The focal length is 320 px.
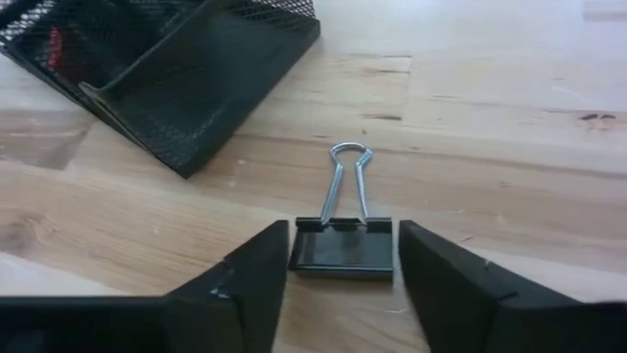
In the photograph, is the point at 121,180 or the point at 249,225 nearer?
the point at 249,225

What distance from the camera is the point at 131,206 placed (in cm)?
13.7

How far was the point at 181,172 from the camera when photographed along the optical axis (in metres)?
0.131

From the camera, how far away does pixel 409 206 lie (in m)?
0.111

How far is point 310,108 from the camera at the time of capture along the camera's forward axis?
0.139 metres

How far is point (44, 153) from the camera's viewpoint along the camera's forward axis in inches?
6.47

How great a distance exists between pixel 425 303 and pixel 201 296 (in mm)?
59

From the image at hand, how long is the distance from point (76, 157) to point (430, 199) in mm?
167

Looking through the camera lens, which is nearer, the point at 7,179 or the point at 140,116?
the point at 140,116

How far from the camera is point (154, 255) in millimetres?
124

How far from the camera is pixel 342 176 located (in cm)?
12.1

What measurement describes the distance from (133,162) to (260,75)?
0.235 ft

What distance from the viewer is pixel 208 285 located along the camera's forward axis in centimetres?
6.2

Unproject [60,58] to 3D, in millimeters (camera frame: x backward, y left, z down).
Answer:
(-170, 137, -64)

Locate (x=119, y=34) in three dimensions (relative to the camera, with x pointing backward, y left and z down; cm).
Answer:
(-17.7, 11.1, -8.1)

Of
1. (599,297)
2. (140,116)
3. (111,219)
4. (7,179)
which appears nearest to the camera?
(599,297)

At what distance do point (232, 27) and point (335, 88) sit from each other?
0.160ft

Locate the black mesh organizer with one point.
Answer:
(186, 83)

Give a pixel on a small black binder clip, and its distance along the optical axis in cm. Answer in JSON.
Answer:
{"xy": [342, 244], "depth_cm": 10.8}
